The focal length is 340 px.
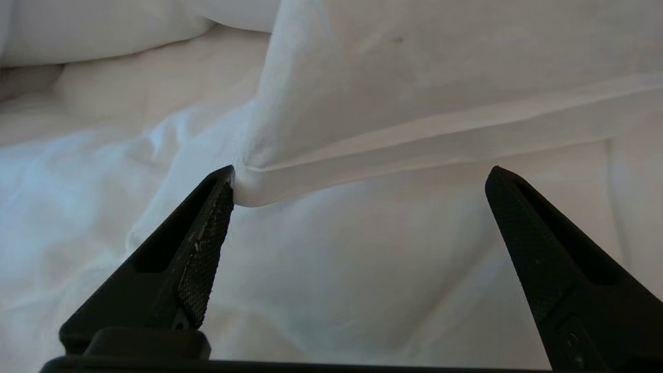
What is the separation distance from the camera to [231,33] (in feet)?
0.792

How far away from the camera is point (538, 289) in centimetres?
8.4

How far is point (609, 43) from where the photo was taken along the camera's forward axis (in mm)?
101

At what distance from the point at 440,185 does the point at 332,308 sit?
0.068m

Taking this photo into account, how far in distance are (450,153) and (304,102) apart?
0.178ft

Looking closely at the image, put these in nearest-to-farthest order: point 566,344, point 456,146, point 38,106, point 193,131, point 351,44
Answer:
1. point 566,344
2. point 351,44
3. point 456,146
4. point 193,131
5. point 38,106

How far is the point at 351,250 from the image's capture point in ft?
0.439

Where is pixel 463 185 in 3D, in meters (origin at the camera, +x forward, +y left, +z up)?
(0.143, -0.057, 0.002)

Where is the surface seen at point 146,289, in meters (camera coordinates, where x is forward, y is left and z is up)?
(0.071, 0.039, -0.021)

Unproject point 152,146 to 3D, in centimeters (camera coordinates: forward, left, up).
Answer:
(19.3, 10.2, 2.5)

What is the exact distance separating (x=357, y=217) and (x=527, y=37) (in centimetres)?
8.5

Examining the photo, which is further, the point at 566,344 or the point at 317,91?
the point at 317,91

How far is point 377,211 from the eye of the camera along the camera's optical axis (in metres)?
0.142

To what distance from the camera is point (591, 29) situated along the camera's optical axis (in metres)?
0.098

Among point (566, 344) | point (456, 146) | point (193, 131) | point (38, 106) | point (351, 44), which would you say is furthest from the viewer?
point (38, 106)

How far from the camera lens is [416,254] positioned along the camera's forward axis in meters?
0.129

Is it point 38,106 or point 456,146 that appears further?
point 38,106

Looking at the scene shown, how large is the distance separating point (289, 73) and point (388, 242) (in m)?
0.074

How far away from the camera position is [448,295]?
119mm

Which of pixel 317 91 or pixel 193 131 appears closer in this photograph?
pixel 317 91

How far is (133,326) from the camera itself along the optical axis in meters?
0.063

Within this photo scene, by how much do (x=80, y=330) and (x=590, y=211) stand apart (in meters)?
0.164

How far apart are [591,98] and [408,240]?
0.078 m
